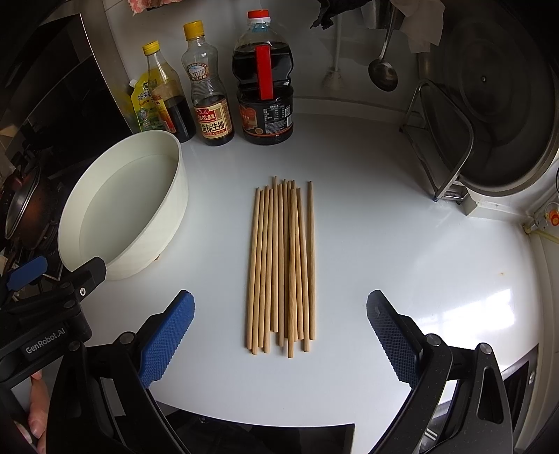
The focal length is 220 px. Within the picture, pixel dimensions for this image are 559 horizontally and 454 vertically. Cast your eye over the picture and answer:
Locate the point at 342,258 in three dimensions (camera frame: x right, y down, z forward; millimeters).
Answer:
(84, 29, 284)

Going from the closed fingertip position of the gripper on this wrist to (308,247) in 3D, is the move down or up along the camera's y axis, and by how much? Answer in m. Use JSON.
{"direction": "up", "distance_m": 0.023}

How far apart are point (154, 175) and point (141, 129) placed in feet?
0.761

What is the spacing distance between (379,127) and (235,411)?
1.959 feet

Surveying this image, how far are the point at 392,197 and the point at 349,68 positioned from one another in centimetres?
29.0

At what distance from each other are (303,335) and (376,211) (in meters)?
0.215

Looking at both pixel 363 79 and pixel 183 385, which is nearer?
pixel 183 385

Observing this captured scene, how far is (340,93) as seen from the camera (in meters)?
0.392

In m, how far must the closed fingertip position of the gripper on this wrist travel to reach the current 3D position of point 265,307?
0.136

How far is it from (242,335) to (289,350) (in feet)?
0.198

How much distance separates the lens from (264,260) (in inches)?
11.07

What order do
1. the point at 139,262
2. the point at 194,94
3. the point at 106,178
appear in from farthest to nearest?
1. the point at 106,178
2. the point at 194,94
3. the point at 139,262

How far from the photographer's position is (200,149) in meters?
0.395

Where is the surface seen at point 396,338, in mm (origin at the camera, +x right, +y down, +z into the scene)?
(48, 42, 74)

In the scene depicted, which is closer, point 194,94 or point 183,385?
point 183,385

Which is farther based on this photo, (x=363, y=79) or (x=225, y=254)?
(x=363, y=79)

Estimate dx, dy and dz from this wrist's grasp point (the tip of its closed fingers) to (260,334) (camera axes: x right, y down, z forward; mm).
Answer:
(-26, 79, 111)

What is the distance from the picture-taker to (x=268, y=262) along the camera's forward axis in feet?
0.918

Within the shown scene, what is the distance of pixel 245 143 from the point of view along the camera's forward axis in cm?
39.5

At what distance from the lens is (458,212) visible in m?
0.312

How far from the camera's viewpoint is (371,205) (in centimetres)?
32.0

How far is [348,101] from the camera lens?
15.80 inches

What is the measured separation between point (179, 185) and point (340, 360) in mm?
312

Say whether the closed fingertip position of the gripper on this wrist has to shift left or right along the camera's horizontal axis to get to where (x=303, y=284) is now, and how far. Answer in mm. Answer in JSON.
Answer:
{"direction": "right", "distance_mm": 27}

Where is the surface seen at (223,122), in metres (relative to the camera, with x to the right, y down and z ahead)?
(-0.107, -0.216, 0.350)

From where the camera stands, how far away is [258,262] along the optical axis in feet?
0.920

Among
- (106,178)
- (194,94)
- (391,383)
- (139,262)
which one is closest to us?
(391,383)
